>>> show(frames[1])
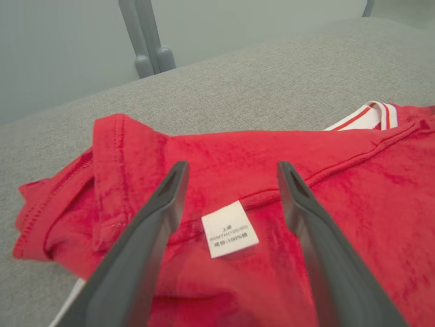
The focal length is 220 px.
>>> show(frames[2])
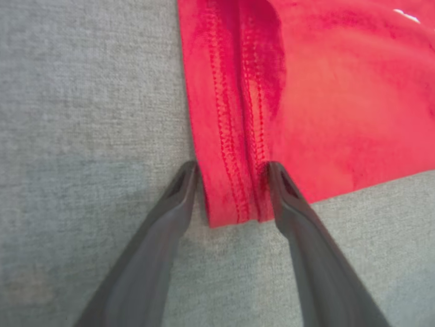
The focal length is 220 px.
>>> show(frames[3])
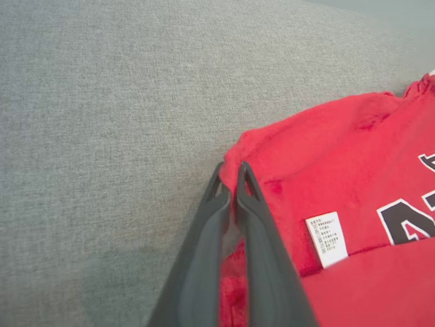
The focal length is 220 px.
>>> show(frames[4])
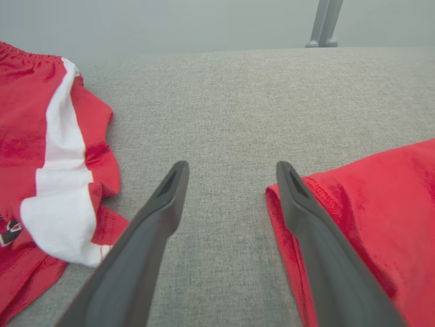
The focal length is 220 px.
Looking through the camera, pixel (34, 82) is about 19 centimetres away.
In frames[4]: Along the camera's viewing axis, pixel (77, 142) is 18 centimetres out.
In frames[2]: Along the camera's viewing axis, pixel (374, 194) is 13 centimetres out.
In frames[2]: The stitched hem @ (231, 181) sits 10 centimetres from the camera.
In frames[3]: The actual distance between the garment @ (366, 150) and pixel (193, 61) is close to 15 centimetres.
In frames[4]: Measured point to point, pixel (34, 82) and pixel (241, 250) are 22 centimetres apart.
